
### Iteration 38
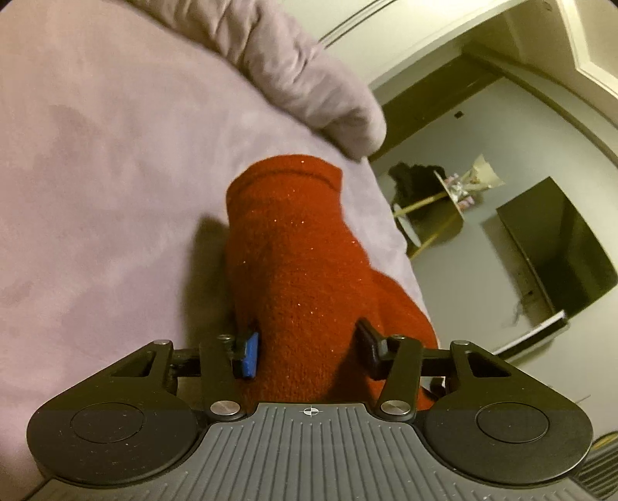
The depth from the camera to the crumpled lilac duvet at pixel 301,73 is 0.587m.
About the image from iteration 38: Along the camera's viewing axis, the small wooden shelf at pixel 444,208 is 2.022m out.
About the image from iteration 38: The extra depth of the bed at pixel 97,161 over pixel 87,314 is 0.050m.

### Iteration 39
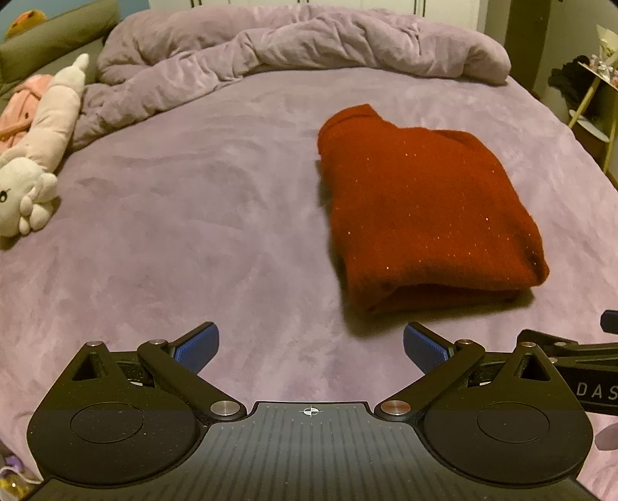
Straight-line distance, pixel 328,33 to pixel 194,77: 0.405m.
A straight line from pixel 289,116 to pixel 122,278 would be 0.426m long.
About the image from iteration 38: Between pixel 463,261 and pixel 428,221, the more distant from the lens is pixel 428,221.
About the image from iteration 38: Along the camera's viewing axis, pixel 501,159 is 1.890m out.
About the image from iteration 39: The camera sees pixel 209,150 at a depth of 0.463m.
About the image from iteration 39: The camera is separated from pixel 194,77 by 0.641m.
